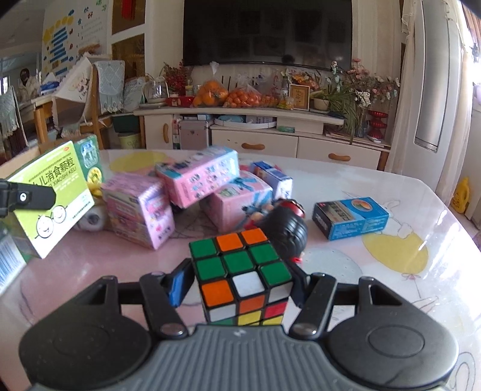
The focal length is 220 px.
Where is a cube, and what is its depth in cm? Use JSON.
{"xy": [243, 270], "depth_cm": 10.6}
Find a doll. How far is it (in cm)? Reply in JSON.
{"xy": [285, 225], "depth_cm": 20.2}
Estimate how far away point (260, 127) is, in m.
1.25
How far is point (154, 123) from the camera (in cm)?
136.8
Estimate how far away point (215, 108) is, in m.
1.20
